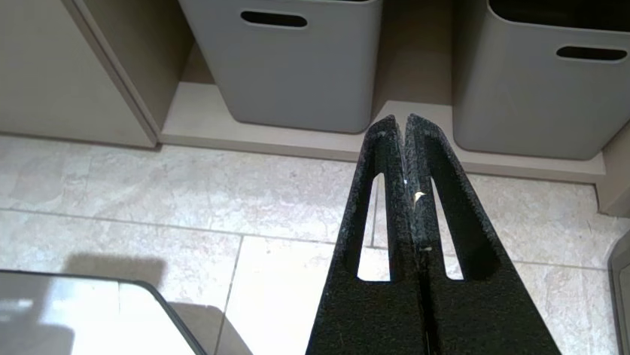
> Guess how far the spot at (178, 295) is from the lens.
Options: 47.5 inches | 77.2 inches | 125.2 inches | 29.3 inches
29.3 inches
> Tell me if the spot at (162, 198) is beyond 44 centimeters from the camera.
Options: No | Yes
Yes
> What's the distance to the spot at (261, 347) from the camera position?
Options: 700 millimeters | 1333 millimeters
700 millimeters
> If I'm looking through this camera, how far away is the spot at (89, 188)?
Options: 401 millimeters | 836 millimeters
836 millimeters
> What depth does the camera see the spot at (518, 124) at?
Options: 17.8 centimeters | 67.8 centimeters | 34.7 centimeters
67.8 centimeters
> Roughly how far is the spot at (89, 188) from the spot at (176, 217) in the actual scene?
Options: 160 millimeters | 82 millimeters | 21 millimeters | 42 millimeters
160 millimeters
